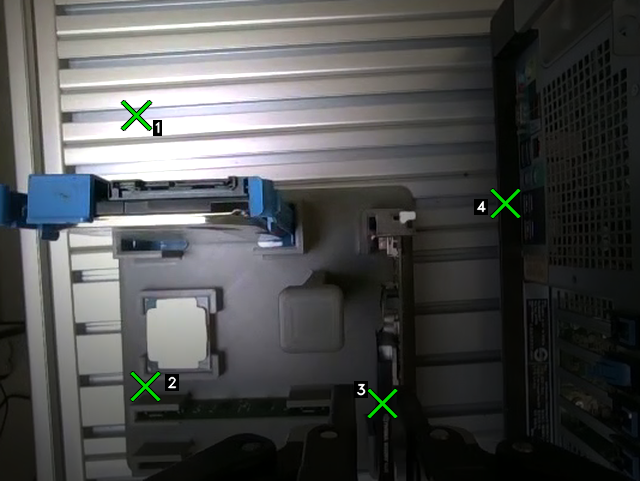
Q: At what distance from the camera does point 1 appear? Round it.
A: 0.36 m
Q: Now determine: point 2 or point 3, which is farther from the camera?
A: Point 2
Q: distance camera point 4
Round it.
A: 0.33 m
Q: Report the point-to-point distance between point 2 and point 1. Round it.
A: 0.20 m
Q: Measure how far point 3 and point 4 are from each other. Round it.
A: 0.17 m
